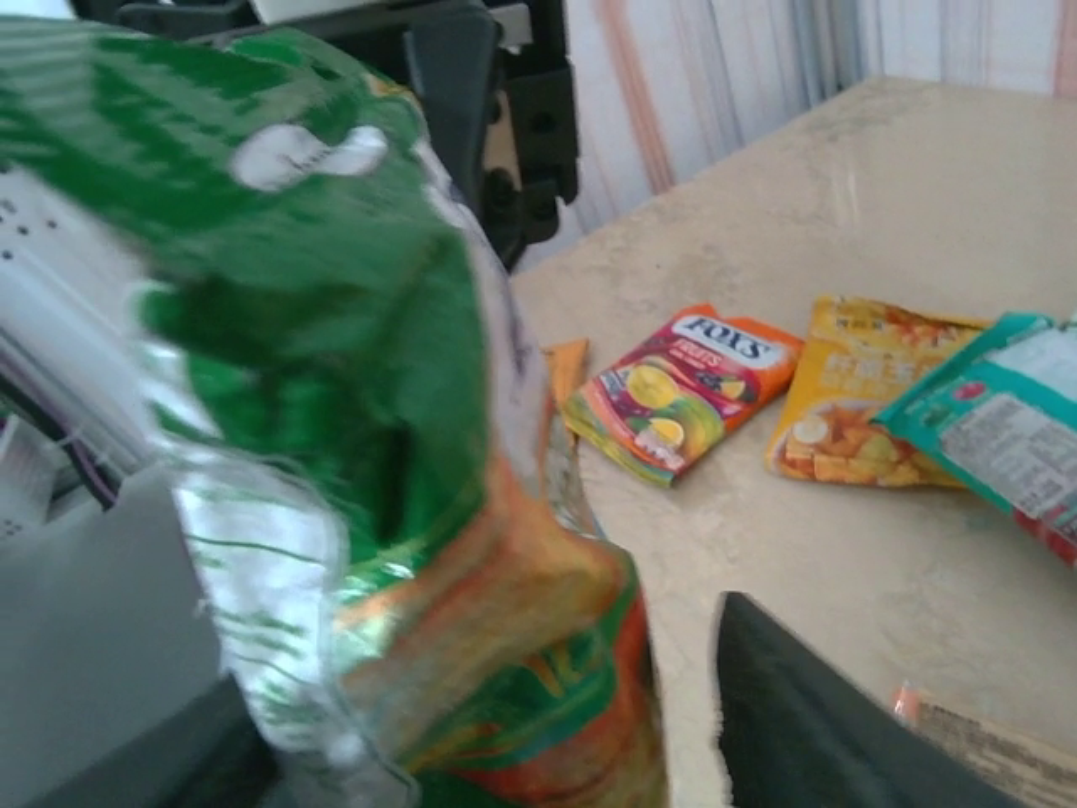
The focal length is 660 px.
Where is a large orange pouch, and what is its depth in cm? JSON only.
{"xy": [657, 411], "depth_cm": 47.6}
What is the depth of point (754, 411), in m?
0.465
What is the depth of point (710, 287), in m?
0.610
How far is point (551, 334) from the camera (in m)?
0.659
